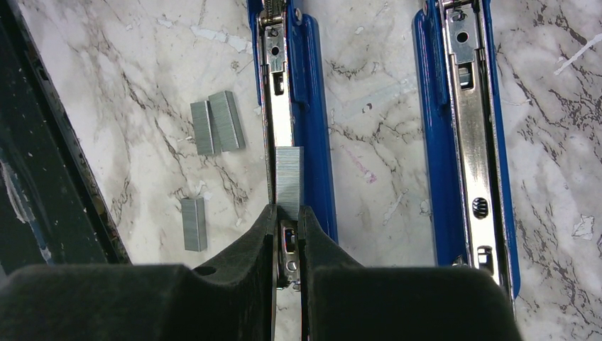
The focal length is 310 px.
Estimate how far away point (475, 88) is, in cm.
12.5
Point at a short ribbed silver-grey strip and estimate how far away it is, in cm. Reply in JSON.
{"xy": [224, 111], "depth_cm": 18.4}
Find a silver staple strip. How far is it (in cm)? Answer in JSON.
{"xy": [289, 154], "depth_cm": 14.4}
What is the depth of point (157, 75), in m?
0.204
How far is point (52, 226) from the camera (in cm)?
25.8
